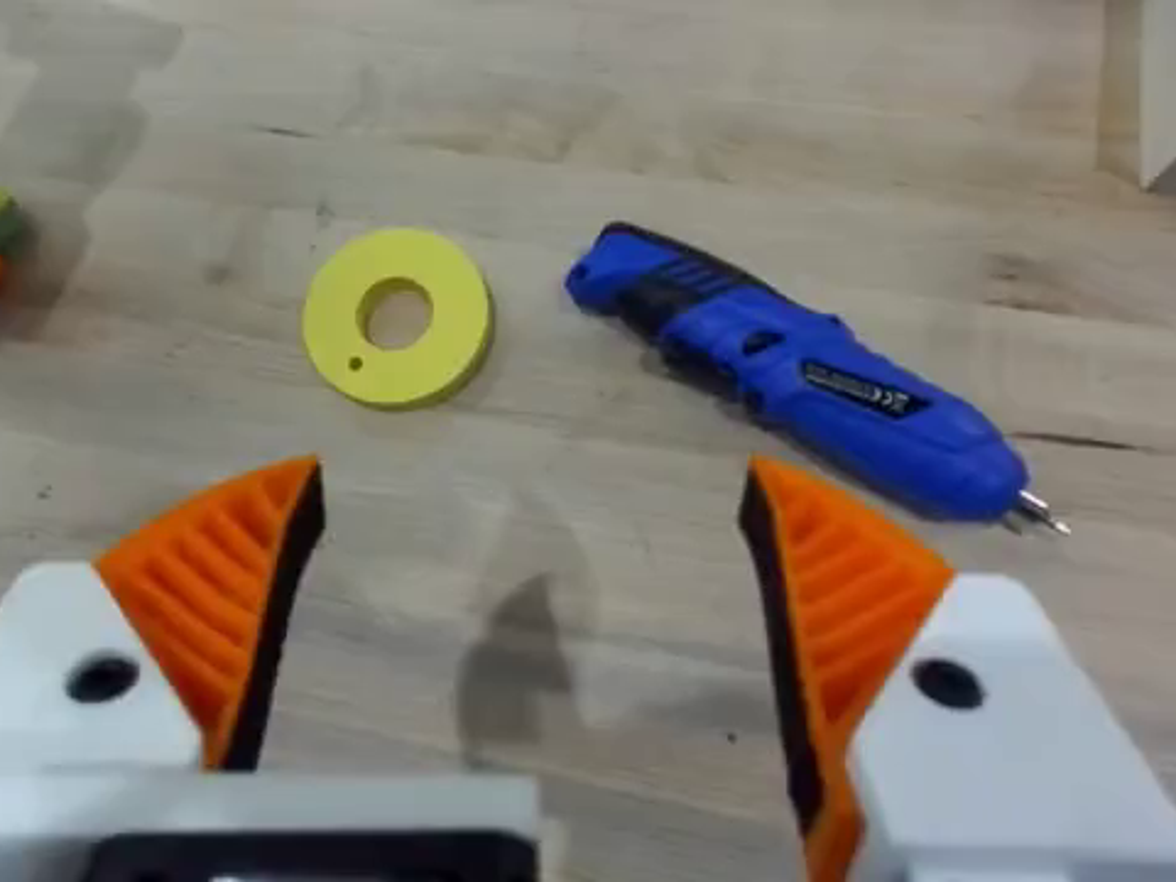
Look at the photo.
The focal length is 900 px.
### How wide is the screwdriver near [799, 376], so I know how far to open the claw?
4.9 cm.

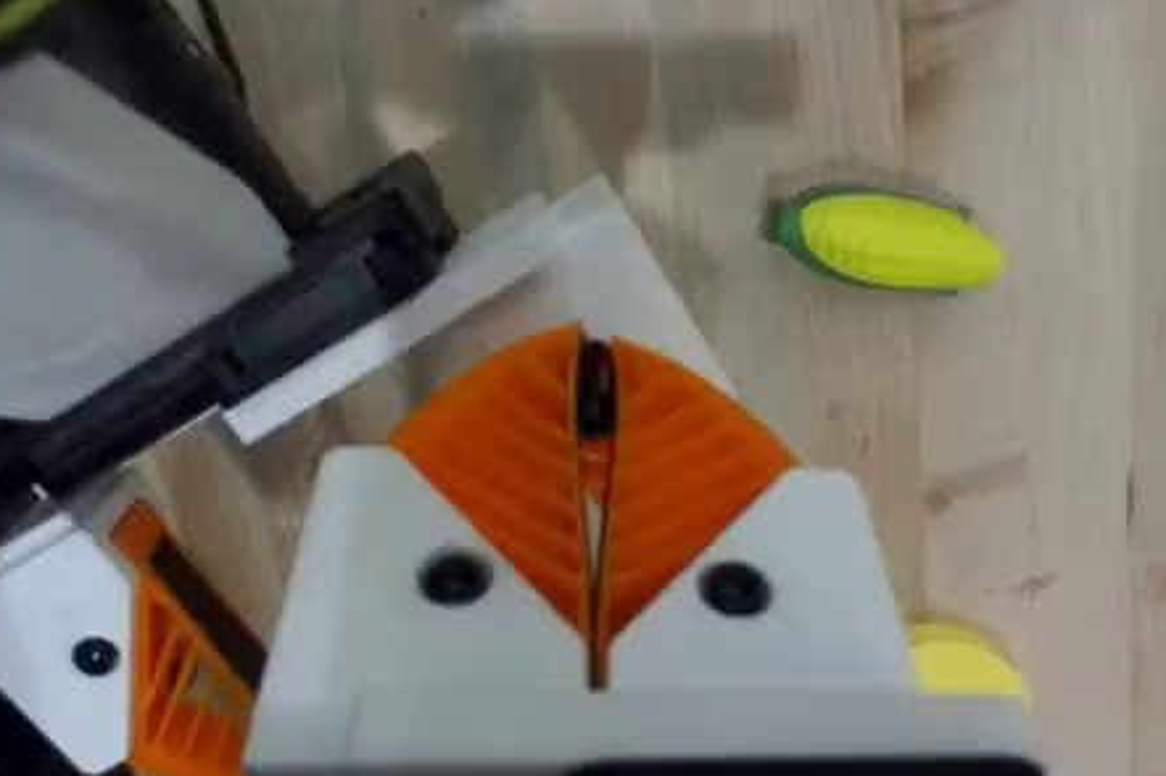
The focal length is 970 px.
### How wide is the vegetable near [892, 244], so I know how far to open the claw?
3.7 cm.

